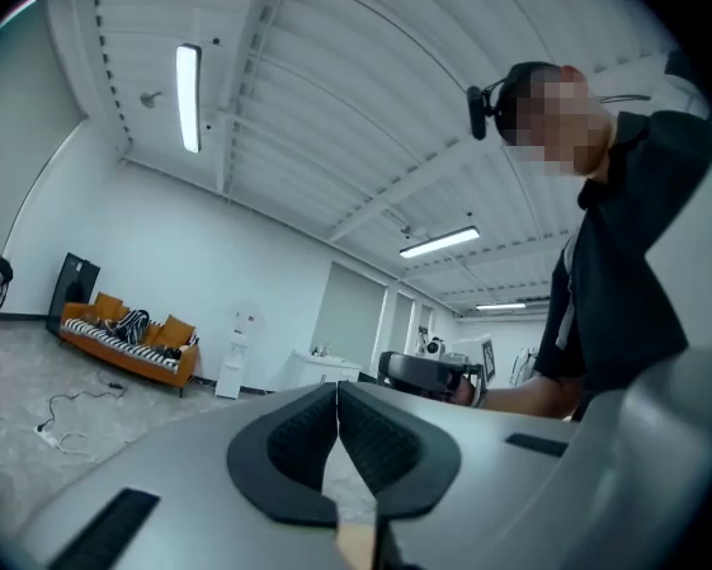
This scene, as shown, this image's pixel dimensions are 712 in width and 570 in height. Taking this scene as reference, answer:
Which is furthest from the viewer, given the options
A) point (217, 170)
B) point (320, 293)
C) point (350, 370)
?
point (320, 293)

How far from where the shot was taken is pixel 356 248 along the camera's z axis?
146.71 inches

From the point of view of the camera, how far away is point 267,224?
2.97 m

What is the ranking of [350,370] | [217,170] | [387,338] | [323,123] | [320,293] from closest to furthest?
[323,123], [217,170], [350,370], [320,293], [387,338]

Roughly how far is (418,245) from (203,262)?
10.416 feet

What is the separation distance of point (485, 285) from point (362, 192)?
363.9 cm

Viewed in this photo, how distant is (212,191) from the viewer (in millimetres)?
2355

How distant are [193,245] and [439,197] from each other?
11.344 ft

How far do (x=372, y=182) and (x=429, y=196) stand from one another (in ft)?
2.37

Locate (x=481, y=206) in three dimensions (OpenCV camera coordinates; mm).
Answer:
(1577, -984, 2117)

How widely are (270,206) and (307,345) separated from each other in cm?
243.8

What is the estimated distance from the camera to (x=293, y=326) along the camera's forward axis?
300.1 centimetres

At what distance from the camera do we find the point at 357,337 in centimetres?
380.1

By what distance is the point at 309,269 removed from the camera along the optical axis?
10.892 feet

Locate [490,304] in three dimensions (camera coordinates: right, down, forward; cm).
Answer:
(357.0, 47.2, 457.6)

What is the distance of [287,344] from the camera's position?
2.88 m

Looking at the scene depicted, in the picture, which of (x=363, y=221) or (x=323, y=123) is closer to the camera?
(x=323, y=123)

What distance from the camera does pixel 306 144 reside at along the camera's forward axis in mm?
1786

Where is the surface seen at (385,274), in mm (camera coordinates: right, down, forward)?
(683, -240, 4469)

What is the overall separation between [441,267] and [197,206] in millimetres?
4452

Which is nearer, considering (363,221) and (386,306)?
(363,221)

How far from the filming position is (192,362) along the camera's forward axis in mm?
1835

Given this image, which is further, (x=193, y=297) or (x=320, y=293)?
(x=320, y=293)
